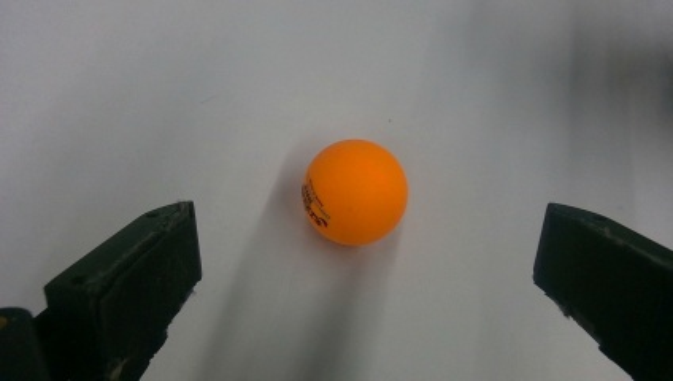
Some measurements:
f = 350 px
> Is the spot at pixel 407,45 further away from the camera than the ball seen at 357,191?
yes
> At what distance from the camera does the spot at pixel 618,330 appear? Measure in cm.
Its depth is about 6.1 centimeters.
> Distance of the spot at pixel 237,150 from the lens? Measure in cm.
The depth is 15.7 centimeters.
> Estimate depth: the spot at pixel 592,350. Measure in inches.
Maybe 6.1 inches.
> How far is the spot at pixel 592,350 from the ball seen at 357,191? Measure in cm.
It comes to 13.5 centimeters.
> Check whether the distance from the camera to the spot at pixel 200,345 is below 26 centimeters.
yes
